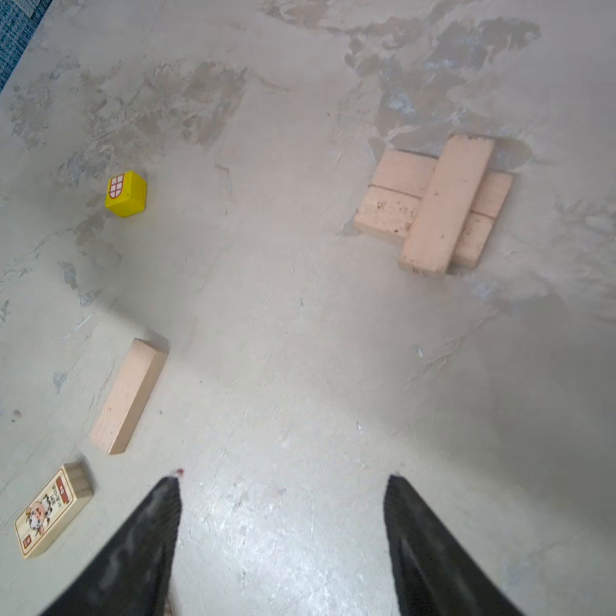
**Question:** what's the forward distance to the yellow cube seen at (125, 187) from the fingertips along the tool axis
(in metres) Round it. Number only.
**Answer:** 0.25

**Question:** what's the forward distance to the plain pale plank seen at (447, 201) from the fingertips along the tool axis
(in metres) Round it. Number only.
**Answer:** 0.13

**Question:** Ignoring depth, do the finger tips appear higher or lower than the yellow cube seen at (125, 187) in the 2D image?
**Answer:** lower

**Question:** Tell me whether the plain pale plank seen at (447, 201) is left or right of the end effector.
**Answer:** right

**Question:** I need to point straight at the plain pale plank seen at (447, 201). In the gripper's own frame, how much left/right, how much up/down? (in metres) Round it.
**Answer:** right: 0.09, then up: 0.05

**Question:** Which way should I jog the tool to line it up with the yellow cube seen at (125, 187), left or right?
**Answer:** left

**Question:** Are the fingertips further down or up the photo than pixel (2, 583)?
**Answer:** up

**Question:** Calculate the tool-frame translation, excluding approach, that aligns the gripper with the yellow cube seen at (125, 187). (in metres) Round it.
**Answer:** left: 0.13, then up: 0.04

